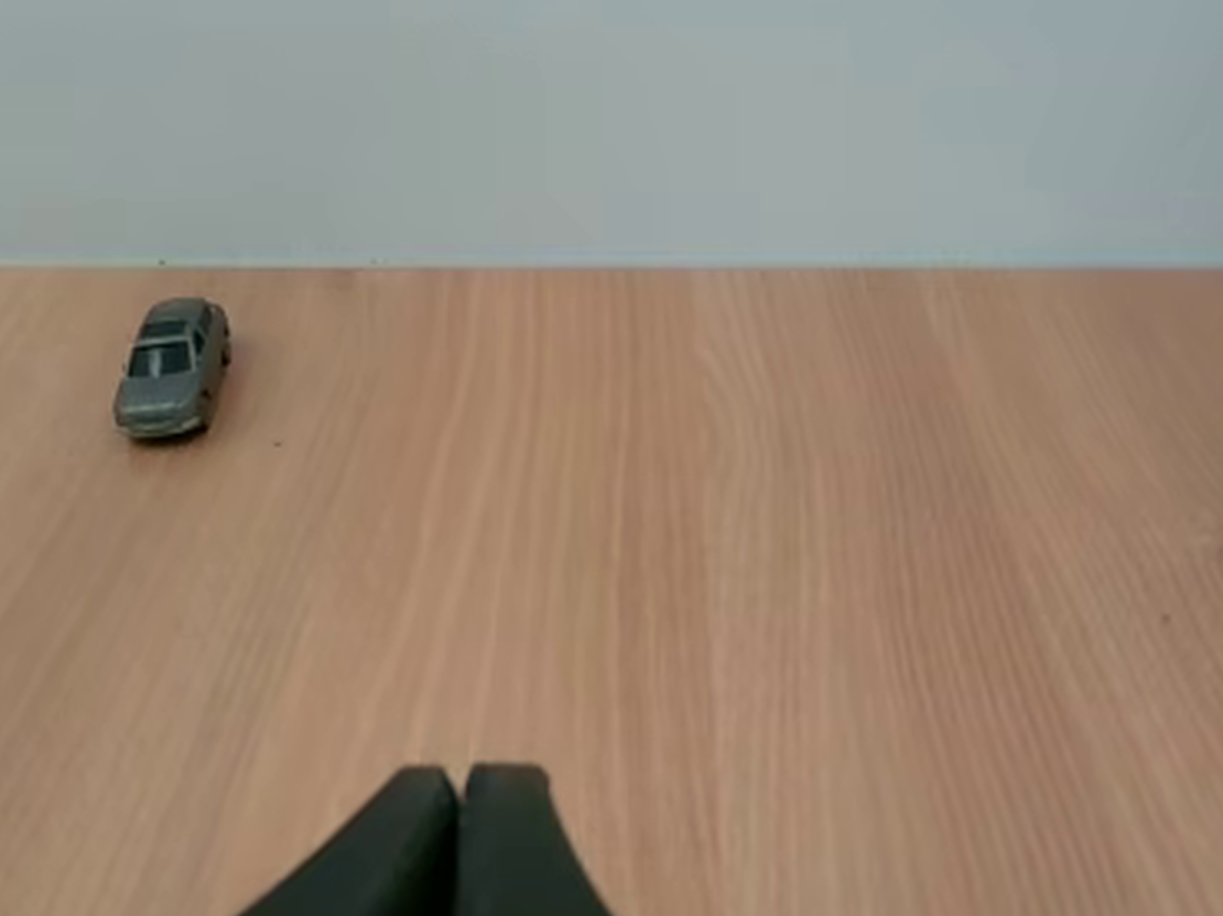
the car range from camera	0.397 metres
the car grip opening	0.028 metres
